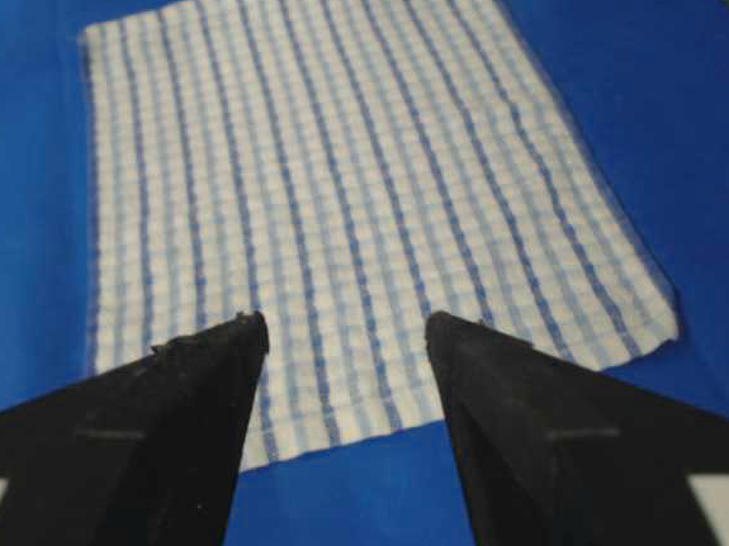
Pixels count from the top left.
distance from camera to the surface at [488, 397] (cm) = 11.3
depth reading for the towel at [336, 170] (cm) = 45.8
the surface at [491, 120]/the surface at [685, 215] farther from lens = surface at [491, 120]
the surface at [662, 160] distance from viewpoint (cm) = 43.8
depth at the surface at [198, 509] (cm) = 11.9
farthest of the surface at [638, 404] and the surface at [222, 219] = surface at [222, 219]
est. distance the towel at [336, 170] to the surface at [491, 120] (cm) = 9.4
3D dist the surface at [488, 397] to the surface at [685, 215] (cm) = 33.3
